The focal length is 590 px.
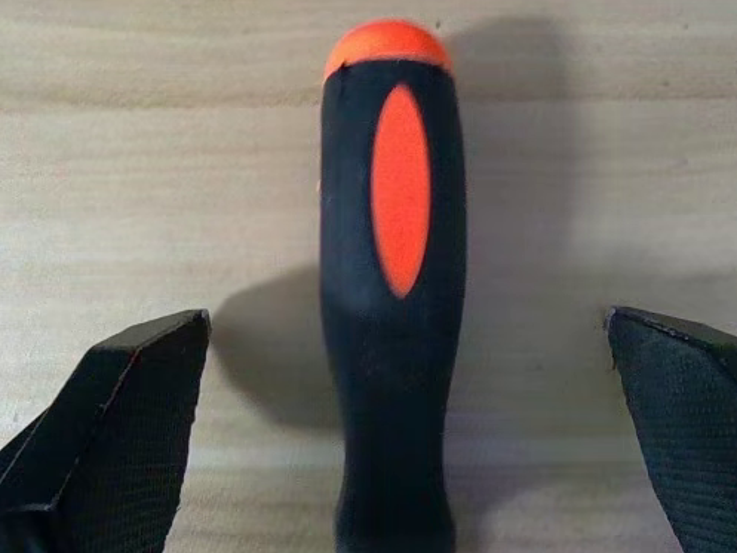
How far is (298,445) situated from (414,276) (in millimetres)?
38

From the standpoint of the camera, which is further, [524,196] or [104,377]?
[524,196]

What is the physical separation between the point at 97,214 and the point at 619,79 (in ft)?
0.350

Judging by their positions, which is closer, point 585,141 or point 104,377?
point 104,377

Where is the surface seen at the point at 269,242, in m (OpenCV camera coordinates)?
(-0.019, -0.006, 0.110)

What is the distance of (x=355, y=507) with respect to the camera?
0.087m

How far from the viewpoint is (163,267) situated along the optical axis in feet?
0.360

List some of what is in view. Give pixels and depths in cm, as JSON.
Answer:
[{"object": "small screwdriver", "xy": [387, 334], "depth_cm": 8.7}]

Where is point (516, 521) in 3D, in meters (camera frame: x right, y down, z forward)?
(0.026, 0.043, 0.101)

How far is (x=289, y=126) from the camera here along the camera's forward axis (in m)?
0.114

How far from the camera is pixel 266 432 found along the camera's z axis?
0.104m

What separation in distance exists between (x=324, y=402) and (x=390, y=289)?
1.10 inches

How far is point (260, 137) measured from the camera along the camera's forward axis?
11.4cm

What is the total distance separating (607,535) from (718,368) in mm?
41

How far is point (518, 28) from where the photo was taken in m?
0.117

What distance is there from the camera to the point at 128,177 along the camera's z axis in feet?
0.370

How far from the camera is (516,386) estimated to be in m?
0.104

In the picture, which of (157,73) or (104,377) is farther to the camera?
(157,73)
